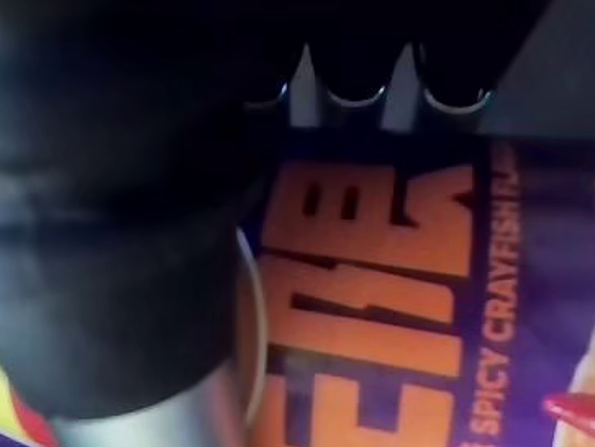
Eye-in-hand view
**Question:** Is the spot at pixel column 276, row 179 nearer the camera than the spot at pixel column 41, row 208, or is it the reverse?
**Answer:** the spot at pixel column 41, row 208

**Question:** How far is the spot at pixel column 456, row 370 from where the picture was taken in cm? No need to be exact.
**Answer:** about 7 cm

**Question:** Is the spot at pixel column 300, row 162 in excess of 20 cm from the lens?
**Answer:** no

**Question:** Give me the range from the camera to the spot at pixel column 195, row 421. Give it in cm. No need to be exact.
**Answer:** about 6 cm

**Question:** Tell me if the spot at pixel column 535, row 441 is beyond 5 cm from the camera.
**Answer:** yes

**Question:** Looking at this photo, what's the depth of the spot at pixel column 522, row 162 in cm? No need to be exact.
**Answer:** about 9 cm

